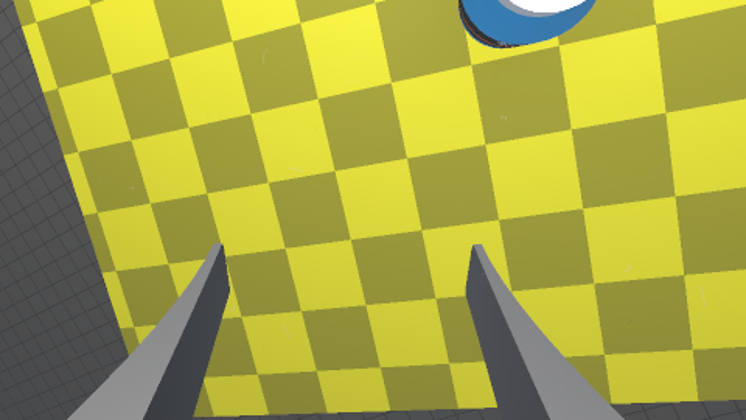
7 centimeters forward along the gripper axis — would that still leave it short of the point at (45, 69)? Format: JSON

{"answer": true}

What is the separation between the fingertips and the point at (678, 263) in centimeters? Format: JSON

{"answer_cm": 19.3}

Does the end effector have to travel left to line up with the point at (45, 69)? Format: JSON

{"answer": true}

